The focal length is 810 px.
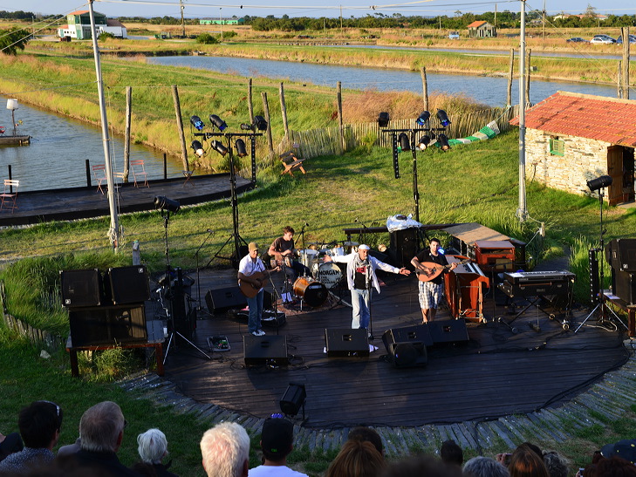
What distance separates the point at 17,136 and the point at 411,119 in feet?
69.0

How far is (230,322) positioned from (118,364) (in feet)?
8.52

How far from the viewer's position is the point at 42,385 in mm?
10707

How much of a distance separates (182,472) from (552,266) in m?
9.36

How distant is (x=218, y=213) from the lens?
2169 cm

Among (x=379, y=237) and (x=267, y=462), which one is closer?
(x=267, y=462)

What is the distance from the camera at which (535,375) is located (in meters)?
11.0

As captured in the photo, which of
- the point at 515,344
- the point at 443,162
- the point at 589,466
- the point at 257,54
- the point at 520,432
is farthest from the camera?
the point at 257,54

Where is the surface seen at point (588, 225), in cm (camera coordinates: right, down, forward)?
(645, -31, 1936)

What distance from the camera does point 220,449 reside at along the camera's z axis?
16.1ft

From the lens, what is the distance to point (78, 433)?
9124 millimetres

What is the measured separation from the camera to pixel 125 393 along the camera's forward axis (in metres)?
10.6

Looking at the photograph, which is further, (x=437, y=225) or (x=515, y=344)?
(x=437, y=225)

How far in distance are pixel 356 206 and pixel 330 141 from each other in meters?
6.51

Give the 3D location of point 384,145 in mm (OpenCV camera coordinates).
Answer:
(2324, -3272, 28445)

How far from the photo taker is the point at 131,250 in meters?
17.8

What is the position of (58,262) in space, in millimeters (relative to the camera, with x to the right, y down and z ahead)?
(-4815, 438, 15063)

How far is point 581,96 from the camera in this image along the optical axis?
23102 mm

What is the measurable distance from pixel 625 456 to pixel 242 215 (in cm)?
1605

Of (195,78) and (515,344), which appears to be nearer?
(515,344)

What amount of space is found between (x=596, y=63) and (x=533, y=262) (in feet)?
139

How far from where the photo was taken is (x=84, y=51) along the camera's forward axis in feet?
257

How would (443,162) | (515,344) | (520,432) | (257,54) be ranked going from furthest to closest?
(257,54) > (443,162) > (515,344) > (520,432)
